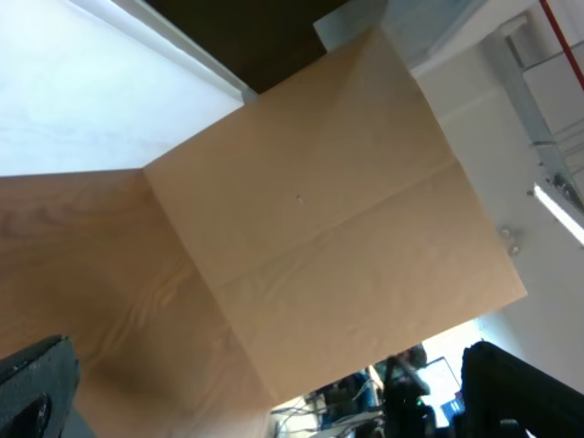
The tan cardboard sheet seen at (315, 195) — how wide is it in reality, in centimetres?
I'd estimate 75.2 cm.
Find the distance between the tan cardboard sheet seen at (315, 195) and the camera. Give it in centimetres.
The camera is 107.5 cm from the tan cardboard sheet seen at (315, 195).
